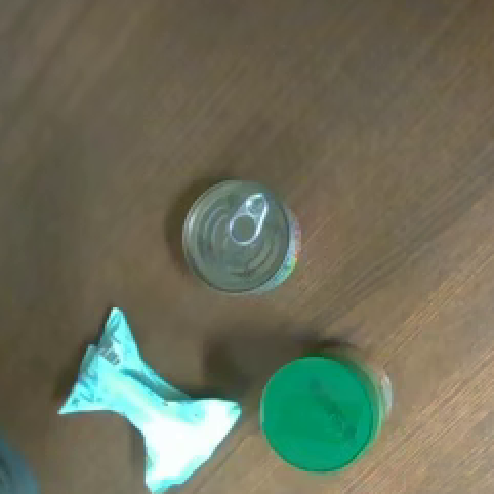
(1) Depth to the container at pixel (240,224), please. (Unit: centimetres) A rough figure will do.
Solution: 44cm, roughly.
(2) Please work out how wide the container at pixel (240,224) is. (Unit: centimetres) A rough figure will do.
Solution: Looks like 8cm.
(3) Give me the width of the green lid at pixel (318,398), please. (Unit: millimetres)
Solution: That'd be about 67mm.
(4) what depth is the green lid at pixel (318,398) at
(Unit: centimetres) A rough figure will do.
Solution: Estimated at 37cm.
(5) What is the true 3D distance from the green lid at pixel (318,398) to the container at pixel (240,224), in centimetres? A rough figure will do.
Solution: They're about 13cm apart.
